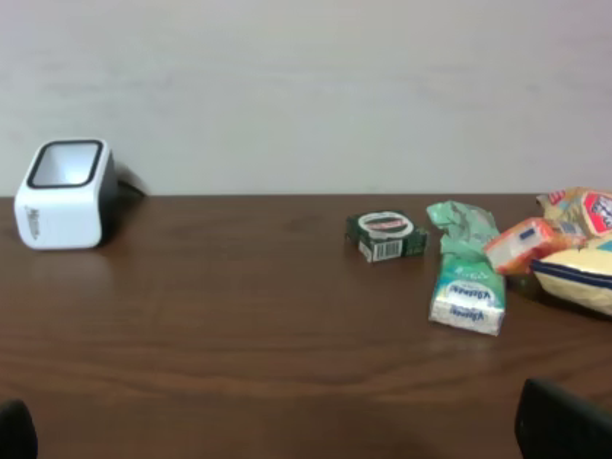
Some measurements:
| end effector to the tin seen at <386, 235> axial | 35.7 cm |
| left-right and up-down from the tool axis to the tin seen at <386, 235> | 11.7 cm right and 9.7 cm down |
